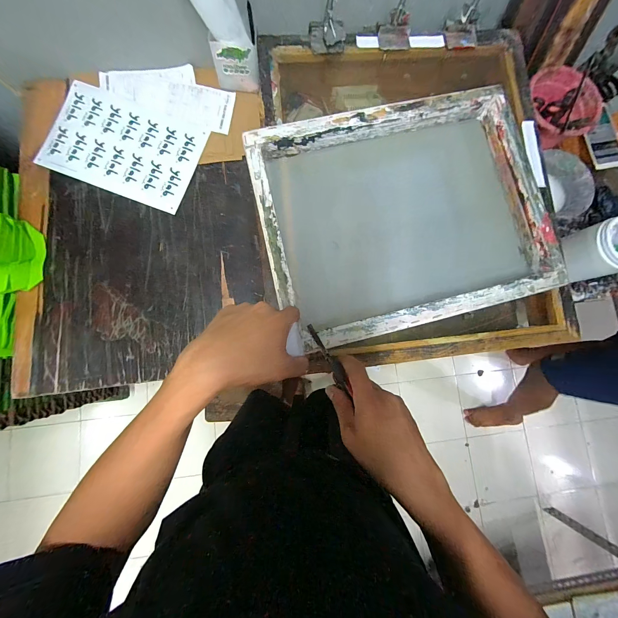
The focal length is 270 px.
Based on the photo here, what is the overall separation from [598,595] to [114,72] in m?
2.038

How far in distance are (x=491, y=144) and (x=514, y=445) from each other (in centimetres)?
139.9

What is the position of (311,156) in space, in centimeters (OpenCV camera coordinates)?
(0.4, -25.8, 45.6)

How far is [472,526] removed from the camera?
0.272 metres

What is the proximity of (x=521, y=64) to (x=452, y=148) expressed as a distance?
22.4cm

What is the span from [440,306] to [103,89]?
84.9cm

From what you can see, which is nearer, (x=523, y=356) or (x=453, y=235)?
(x=453, y=235)

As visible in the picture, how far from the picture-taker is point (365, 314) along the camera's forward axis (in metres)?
0.445

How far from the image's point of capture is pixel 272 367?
265mm

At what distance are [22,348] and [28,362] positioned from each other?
0.100 ft

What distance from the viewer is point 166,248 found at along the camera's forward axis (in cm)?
58.8

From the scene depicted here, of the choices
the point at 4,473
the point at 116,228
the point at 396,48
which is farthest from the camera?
the point at 4,473

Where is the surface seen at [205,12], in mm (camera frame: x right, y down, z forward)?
(-189, -540, 491)

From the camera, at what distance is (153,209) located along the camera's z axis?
0.596 m

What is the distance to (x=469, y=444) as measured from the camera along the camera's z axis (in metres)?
1.308

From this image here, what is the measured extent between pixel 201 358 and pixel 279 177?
0.341m

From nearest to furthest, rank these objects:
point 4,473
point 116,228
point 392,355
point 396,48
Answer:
point 392,355 < point 396,48 < point 116,228 < point 4,473

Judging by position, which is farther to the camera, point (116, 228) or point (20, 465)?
point (20, 465)

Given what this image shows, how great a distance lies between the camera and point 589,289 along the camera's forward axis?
623 millimetres

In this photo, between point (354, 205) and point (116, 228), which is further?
point (116, 228)

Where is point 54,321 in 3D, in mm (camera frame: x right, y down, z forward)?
(-520, 25, 551)

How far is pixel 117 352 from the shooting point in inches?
21.70

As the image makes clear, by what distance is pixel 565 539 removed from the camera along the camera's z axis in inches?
47.29
